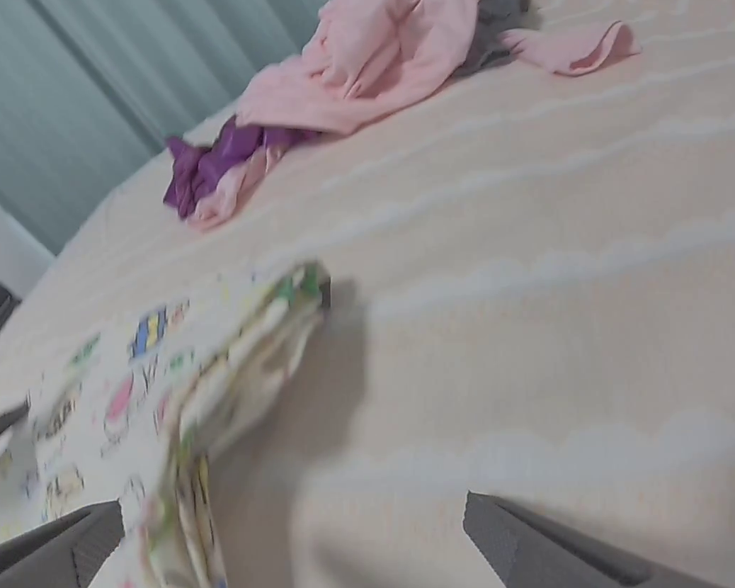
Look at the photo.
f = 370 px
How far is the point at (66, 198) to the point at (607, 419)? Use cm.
Around 255.0 cm
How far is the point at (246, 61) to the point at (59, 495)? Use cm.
Around 161.1 cm
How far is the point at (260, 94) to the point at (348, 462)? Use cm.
Around 42.8 cm
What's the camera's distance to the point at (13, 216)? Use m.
Around 1.804 m
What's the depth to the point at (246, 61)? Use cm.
Around 130.3 cm
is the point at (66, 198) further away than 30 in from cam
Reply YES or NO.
YES
